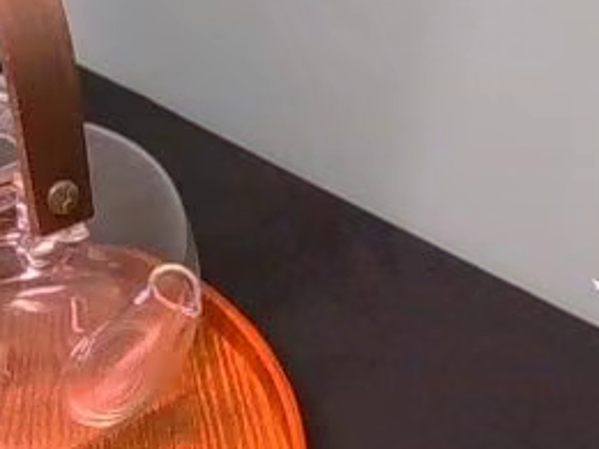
Looking at pixel column 201, row 51 and pixel column 54, row 229, the one further back is pixel column 201, row 51.
In terms of distance to the camera, between pixel column 404, row 201 and pixel column 91, row 206 the larger belongs to pixel column 404, row 201.
The camera is separated from pixel column 319, row 261 by 43.0cm.
In terms of distance to the camera, between pixel column 496, row 116 and pixel column 180, row 445 the larger belongs to pixel column 496, row 116.
